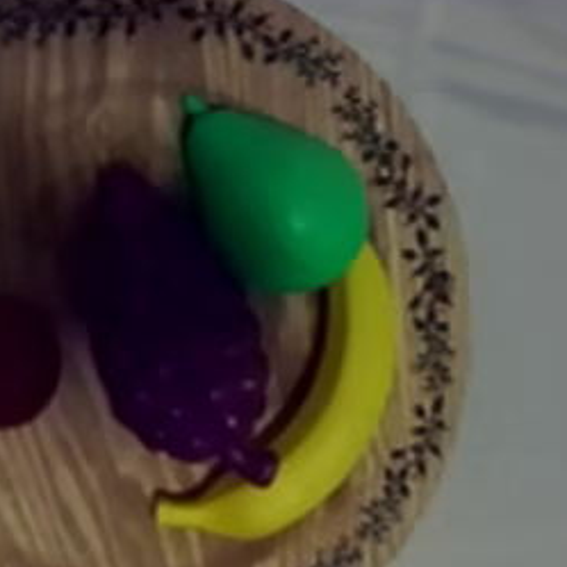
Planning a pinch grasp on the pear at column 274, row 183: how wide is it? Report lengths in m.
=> 0.063 meters.
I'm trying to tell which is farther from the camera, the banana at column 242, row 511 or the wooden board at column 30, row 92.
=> The banana.
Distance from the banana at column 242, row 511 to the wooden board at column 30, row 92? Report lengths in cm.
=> 18.1 centimeters.
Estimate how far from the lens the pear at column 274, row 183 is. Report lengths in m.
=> 0.304 meters.
